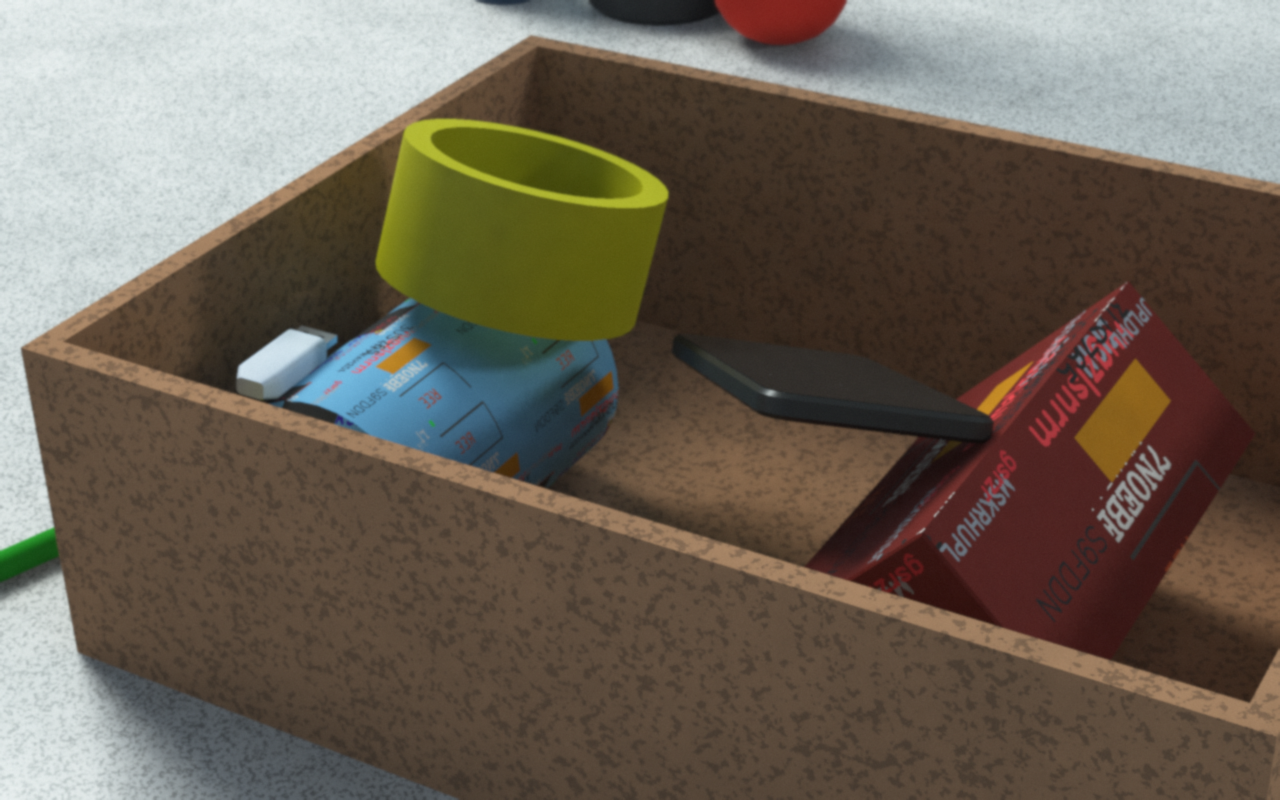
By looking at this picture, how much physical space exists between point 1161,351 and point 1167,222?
0.093 m

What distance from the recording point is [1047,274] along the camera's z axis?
83.8 centimetres

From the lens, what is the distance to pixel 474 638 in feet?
2.146

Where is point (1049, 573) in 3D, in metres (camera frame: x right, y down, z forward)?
(0.117, 0.050, 0.636)

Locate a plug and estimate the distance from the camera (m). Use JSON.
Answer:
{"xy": [283, 363], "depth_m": 0.742}

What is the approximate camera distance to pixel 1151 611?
0.764 m

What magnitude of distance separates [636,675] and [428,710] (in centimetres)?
8.5

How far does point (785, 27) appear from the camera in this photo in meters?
1.196

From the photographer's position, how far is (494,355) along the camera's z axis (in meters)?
0.770

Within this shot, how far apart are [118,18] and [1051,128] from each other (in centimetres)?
54.1

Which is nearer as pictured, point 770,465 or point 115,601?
point 115,601

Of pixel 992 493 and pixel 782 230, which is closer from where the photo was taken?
pixel 992 493

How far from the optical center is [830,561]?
68.3 centimetres

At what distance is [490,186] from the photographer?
2.394 ft

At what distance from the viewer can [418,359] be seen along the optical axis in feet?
2.476

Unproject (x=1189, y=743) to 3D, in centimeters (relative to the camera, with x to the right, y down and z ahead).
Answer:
(13.3, 8.3, 53.9)

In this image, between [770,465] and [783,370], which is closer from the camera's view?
[783,370]

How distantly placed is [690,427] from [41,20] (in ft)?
1.953
